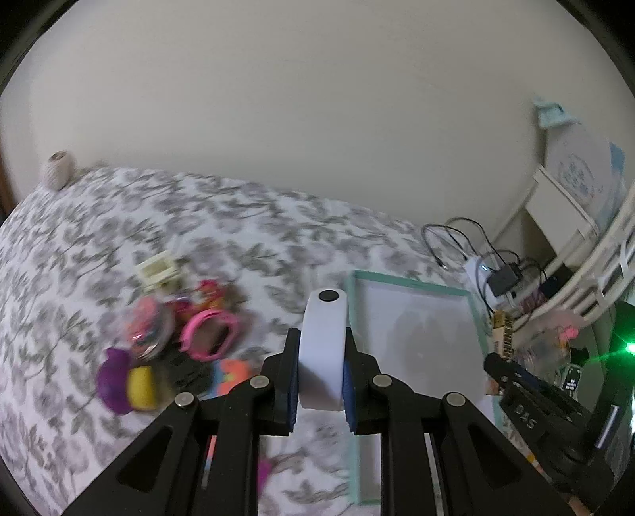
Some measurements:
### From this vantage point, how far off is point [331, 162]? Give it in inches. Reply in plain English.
Maybe 18.1 inches.

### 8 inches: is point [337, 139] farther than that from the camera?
Yes.

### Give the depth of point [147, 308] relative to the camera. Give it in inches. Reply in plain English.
The depth is 8.2 inches.

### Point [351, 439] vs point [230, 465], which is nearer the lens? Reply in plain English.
Point [230, 465], I think.

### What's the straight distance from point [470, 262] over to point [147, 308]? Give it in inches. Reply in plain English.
About 21.7 inches, straight-line.

